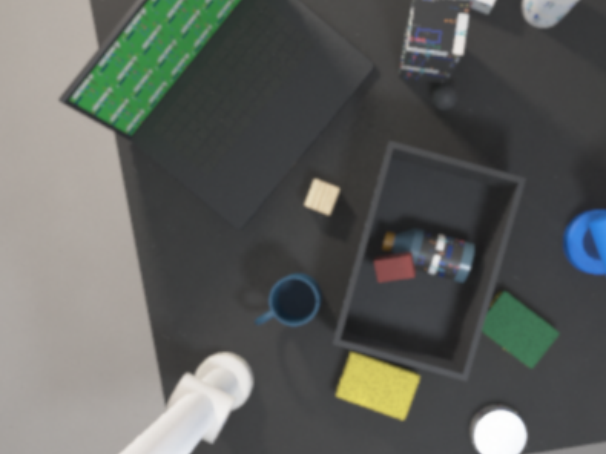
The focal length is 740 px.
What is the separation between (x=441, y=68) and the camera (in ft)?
3.52

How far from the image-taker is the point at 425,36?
99.2 cm

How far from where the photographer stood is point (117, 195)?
7.033ft

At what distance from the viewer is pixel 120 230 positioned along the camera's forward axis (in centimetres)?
214.1

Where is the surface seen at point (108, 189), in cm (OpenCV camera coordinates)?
(-55.1, -10.3, 214.6)

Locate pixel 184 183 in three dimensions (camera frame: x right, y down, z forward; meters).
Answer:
(-0.184, -0.067, 1.179)

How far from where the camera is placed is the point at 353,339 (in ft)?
3.59

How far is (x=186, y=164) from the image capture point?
118.0cm

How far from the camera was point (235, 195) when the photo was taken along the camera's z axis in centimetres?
117.3

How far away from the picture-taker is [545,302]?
1.15m

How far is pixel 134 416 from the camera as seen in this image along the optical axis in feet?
6.98

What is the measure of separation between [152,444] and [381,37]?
0.73 meters

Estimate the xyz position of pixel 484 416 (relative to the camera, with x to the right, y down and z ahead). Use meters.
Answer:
(0.281, 0.294, 1.118)

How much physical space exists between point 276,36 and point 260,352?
49.4 cm
